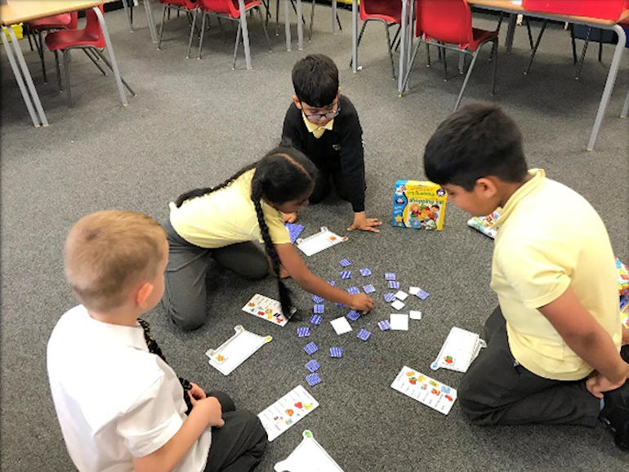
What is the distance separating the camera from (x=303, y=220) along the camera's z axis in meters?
2.68

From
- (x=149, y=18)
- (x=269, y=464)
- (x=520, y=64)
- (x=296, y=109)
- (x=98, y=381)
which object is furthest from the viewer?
(x=149, y=18)

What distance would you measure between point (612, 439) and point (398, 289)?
96 cm

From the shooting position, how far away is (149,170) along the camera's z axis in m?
3.21

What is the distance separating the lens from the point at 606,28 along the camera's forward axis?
282cm

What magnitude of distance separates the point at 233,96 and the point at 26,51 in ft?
9.63

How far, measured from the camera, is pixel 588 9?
2828mm

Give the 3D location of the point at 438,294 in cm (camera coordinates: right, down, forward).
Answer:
(56, 26, 217)

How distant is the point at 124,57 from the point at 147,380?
16.2 feet

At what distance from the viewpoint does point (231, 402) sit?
5.50ft

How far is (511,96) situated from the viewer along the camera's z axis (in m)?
3.84

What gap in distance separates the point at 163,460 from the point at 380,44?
479 centimetres

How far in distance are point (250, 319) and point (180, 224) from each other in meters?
0.51

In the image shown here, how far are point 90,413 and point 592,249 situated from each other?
1.26 meters

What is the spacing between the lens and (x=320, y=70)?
2.16m

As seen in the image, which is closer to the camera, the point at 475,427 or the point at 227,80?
the point at 475,427

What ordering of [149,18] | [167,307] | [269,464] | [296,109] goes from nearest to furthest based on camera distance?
[269,464] → [167,307] → [296,109] → [149,18]

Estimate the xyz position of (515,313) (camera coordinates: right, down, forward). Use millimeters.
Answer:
(594, 230, 1423)

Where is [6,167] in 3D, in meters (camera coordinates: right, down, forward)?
(-2.13, -0.47, 3.35)

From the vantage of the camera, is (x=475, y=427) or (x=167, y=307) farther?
(x=167, y=307)

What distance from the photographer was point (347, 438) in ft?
5.42

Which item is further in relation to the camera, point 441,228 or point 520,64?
point 520,64

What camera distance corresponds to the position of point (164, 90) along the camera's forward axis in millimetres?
4348
